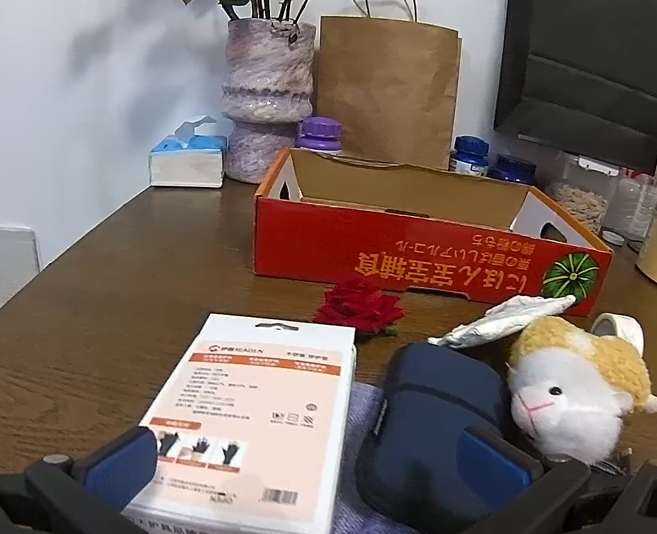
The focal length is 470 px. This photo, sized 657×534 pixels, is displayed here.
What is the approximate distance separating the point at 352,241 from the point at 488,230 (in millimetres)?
112

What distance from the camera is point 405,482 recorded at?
169mm

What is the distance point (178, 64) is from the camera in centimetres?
69.8

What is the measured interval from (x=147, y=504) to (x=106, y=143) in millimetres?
754

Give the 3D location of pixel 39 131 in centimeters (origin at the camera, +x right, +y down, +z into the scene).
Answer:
(-54.1, -27.2, 74.5)

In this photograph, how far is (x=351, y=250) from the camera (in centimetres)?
38.2

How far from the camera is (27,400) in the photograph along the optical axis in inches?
8.91

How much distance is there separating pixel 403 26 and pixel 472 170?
23.5cm

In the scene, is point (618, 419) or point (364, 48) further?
point (364, 48)

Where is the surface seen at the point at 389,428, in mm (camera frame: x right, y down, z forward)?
(27, 70, 197)

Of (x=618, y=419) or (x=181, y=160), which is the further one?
(x=181, y=160)

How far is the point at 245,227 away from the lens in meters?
0.502

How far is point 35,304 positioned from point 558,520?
371 millimetres

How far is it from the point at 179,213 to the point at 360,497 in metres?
0.426

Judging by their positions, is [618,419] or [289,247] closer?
[618,419]

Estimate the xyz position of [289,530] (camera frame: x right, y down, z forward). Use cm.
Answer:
(-1.3, 9.3, 14.7)

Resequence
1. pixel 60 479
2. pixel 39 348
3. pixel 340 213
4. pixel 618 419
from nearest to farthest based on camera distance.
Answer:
pixel 60 479, pixel 618 419, pixel 39 348, pixel 340 213

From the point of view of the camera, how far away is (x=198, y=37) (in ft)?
2.228

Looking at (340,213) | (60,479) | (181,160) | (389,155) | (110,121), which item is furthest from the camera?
(110,121)

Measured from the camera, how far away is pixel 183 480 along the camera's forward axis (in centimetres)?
16.6

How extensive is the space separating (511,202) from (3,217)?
952 mm

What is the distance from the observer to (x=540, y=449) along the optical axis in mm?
206

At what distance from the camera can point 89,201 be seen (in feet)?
2.634
